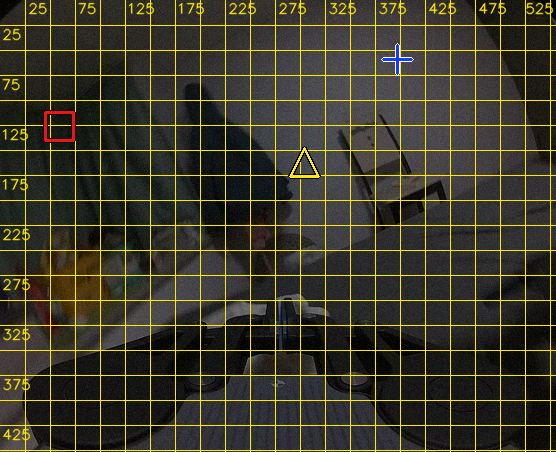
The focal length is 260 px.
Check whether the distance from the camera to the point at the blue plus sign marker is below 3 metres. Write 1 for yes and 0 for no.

1

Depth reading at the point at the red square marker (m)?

1.19 metres

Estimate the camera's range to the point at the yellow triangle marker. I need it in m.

1.85 metres

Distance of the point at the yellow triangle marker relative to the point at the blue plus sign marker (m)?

1.20 metres

